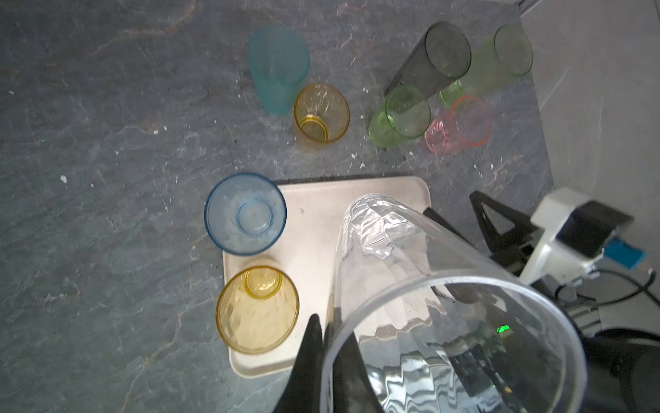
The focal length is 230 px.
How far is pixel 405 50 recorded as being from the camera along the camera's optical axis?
1.612ft

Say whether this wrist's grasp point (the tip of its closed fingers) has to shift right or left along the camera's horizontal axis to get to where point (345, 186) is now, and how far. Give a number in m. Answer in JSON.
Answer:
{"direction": "right", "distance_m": 0.029}

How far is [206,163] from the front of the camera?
0.372 meters

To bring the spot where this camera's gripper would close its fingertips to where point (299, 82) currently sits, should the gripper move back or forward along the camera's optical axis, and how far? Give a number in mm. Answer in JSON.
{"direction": "forward", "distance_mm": 216}

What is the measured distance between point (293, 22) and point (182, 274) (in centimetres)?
45.1

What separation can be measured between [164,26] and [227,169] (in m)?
0.239

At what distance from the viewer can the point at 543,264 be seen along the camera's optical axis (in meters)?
0.210

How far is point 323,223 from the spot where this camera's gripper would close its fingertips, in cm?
31.3

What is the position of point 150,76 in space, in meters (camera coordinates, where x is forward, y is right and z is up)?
(0.363, -0.283, 0.176)

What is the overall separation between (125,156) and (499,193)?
71.4cm

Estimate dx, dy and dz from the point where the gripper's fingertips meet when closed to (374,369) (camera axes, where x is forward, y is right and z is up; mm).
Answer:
(17, 22, -28)

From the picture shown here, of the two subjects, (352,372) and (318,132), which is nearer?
(352,372)

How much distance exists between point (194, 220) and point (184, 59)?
0.811 ft

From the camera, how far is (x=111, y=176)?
33.8cm

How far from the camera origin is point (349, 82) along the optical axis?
450 mm

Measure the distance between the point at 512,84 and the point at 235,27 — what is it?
632mm

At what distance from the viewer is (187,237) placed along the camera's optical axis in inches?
13.98

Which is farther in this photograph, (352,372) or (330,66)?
(330,66)

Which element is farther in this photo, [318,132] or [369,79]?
[369,79]

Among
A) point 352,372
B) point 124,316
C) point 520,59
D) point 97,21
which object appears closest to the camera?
point 352,372

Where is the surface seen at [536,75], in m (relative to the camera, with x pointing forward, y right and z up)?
(0.623, 0.561, 0.304)

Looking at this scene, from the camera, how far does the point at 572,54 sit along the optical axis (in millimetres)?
551

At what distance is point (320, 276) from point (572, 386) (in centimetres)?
34.0

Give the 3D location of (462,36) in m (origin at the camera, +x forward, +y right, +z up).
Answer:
(0.352, 0.203, 0.227)

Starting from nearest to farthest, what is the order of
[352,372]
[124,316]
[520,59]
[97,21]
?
[352,372] → [124,316] → [97,21] → [520,59]

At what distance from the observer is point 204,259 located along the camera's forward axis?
0.358 metres

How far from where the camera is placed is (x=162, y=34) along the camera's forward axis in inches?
14.68
